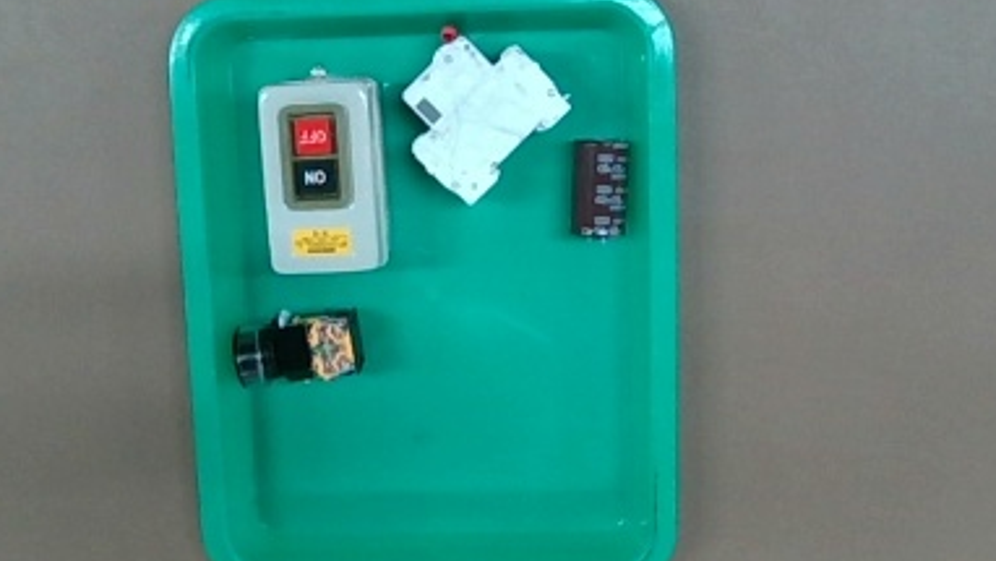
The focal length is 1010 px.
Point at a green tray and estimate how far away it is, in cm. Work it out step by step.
Position in the image: (415, 523)
Edges: (184, 298), (679, 284)
Apparent size = √((679 - 184)² + (298 - 284)²) = 495 px
Real size ≈ 26.5 cm
Depth = focal length × real size / apparent size = 1010 × 26.5 / 495 = 54.1 cm
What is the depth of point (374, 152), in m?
0.513
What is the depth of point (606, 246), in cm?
55.9
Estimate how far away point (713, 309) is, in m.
0.564
